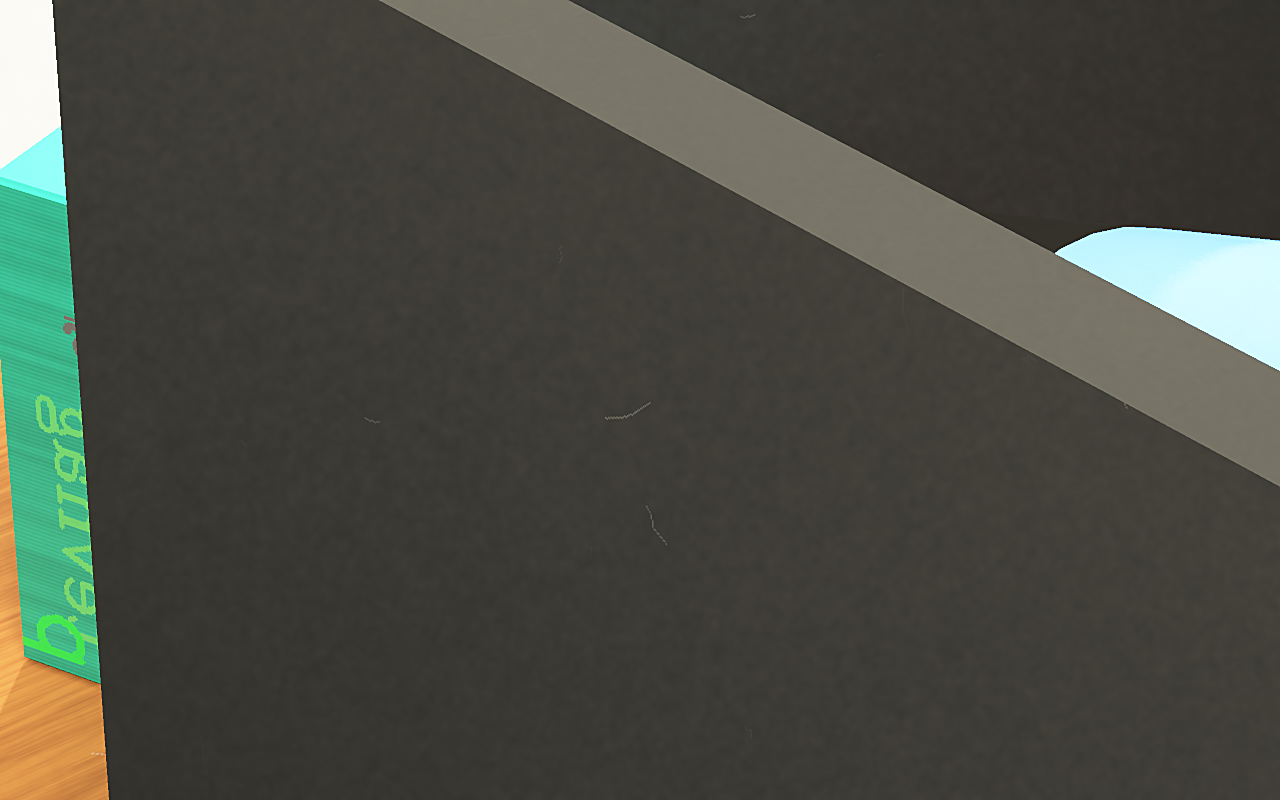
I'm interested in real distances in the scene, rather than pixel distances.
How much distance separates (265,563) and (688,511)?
7.6 centimetres

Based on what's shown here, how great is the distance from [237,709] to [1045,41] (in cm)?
14.1

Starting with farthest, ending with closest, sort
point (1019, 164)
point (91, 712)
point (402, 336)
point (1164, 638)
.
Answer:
point (91, 712) > point (1019, 164) > point (402, 336) > point (1164, 638)

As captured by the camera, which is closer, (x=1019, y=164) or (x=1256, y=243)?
(x=1256, y=243)

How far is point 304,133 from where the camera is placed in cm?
49.8

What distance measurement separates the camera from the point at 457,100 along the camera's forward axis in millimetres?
476

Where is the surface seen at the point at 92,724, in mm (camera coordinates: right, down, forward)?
(-82, 49, 754)

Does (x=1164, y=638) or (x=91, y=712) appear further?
(x=91, y=712)

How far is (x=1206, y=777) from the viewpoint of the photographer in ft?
1.41

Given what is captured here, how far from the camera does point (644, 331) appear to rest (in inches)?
18.37

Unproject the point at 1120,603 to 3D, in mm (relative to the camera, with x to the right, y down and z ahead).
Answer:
(41, 17, 429)

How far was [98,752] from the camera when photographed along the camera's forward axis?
74.8 centimetres

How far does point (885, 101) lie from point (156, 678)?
0.12 m

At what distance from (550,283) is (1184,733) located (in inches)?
3.22

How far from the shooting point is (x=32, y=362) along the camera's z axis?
2.414 ft

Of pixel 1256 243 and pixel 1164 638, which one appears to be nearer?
pixel 1164 638

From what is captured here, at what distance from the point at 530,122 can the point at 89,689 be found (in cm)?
31.0

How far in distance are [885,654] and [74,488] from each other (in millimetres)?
306

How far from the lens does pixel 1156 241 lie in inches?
21.57

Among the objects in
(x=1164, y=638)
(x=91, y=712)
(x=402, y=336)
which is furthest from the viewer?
(x=91, y=712)

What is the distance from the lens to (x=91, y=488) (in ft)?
1.82

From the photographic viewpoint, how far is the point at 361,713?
530 millimetres

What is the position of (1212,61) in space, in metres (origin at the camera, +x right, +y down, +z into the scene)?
(0.073, -0.043, 0.647)
